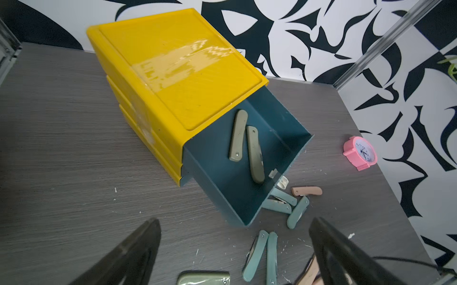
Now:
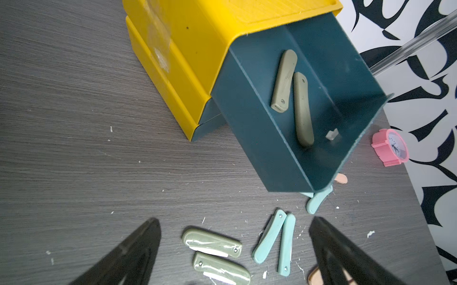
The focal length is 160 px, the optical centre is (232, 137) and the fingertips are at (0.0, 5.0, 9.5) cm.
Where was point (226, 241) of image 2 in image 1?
[216, 276]
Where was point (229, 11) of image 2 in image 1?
[180, 126]
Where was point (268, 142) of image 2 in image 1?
[217, 196]
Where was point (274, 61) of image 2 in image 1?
[229, 123]
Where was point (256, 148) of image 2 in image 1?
[214, 198]
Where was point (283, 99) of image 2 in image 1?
[237, 151]
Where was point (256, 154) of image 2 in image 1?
[216, 201]
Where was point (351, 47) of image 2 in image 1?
[281, 105]
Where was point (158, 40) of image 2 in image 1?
[143, 125]
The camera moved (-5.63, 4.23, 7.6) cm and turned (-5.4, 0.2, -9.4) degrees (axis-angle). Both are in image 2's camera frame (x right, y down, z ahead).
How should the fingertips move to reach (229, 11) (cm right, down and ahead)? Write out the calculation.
Same point in image 1: (180, 126)
Lens distortion: small
Corrected for the turn = (180, 126) rotated by (5.4, -0.2, 9.4) degrees = (182, 102)
Shift in y = 102 - 11 = 91 px
Pixels from centre = 102 - 137 = -35 px
Depth = (focal length × move down - pixels from centre × move ahead) / shift = (160 × 4.23 - (-35) × 7.6) / 91 = (676.8 - (-266)) / 91 = 942.8 / 91 = 10.4 cm
Right of the camera ≈ -0.2 cm
Down from the camera ≈ -7.7 cm
Offset = (right, down, depth) - fingertips = (-0.2, -7.7, 10.4) - (0.0, 5.0, 9.5) = (-0.2, -12.7, 0.9) cm
Would closing now pinch that exact spot? no
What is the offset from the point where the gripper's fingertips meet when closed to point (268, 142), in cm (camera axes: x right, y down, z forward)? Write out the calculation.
Same point in image 1: (217, 196)
Lens distortion: small
Corrected for the turn = (217, 196) rotated by (5.4, -0.2, 9.4) degrees = (209, 176)
Shift in x = 209 - 268 = -59 px
Pixels from centre = 209 - 232 = -23 px
Depth = (focal length × move right - pixels from centre × move ahead) / shift = (160 × (-5.63) - (-23) × 7.6) / (-59) = (-900.8 - (-174.8)) / (-59) = -726 / (-59) = 12.3 cm
Right of the camera = (x - centre x) × depth / focal length = (268 - 232) × 12.3 / 160 = 2.8 cm
Down from the camera = (y - centre y) × depth / focal length = (142 - 137) × 12.3 / 160 = 0.4 cm
Offset = (right, down, depth) - fingertips = (2.8, 0.4, 12.3) - (0.0, 5.0, 9.5) = (2.8, -4.6, 2.8) cm
Would closing now pinch that exact spot? no
